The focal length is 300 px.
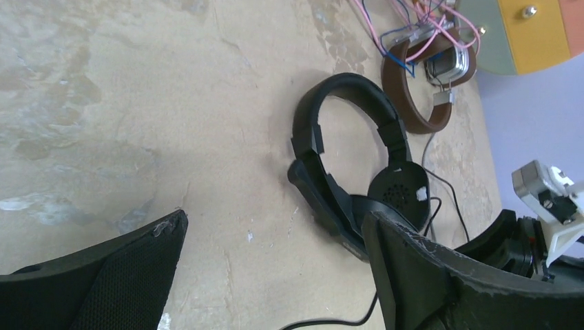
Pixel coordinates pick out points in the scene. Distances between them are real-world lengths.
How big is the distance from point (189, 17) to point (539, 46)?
2.094 ft

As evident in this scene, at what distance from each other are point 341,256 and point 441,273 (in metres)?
0.231

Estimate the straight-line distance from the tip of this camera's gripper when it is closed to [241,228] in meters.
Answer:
0.093

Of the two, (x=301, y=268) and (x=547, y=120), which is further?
(x=547, y=120)

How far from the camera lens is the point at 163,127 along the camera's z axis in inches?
8.02

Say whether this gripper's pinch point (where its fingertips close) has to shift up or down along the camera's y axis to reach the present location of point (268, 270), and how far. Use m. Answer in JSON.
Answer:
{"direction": "down", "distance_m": 0.059}

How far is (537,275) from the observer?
0.773ft

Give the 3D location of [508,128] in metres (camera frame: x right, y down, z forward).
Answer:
(0.518, -0.095, 0.716)

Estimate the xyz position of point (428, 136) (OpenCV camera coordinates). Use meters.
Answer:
(0.218, -0.052, 0.487)

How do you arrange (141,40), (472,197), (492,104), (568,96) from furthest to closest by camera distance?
(492,104) → (568,96) → (472,197) → (141,40)

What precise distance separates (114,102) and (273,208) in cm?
14.0

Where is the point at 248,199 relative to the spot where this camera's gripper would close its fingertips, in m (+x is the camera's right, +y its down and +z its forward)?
(-0.031, 0.001, 0.091)

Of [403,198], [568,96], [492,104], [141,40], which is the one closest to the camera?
[141,40]

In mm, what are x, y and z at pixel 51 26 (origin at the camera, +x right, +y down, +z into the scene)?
(-143, -82, 170)

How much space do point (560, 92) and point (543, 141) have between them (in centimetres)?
11.1

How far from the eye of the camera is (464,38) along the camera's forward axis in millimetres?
480

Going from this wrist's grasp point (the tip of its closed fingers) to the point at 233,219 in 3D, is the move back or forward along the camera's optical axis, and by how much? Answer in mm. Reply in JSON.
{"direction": "forward", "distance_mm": 80}

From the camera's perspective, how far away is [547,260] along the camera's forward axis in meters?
0.240

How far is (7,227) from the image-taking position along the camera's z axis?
0.477ft

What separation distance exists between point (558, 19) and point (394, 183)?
0.488 m

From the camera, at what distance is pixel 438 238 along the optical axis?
17.69 inches

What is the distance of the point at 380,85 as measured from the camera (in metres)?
0.410

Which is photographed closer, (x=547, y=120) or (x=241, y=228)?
(x=241, y=228)

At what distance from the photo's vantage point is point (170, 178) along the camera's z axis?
201mm

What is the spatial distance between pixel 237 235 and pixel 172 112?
0.336ft

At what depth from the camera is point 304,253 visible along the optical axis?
0.269 meters

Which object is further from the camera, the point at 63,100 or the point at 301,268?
the point at 301,268
